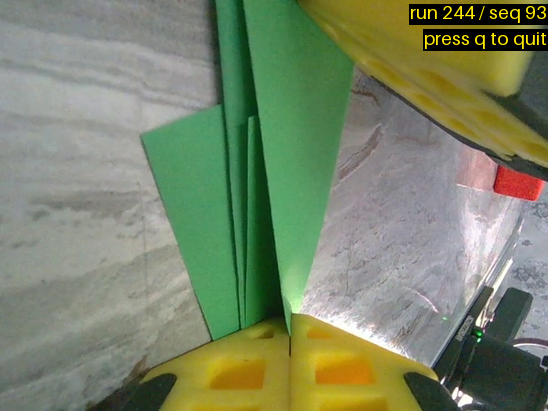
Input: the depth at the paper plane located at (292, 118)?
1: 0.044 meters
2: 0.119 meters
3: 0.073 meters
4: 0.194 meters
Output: 3
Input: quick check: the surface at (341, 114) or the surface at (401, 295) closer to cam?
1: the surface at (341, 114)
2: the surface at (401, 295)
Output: 1
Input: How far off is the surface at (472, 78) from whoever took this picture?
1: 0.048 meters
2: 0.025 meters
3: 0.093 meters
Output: 1
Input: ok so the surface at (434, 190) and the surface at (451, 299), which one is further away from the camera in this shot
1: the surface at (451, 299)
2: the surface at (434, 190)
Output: 1
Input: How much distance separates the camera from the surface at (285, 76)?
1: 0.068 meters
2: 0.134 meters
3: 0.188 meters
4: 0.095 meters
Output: 1
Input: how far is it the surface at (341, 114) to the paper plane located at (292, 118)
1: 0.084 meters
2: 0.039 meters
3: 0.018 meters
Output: 3
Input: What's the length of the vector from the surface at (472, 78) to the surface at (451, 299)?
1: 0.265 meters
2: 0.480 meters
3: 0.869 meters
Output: 1
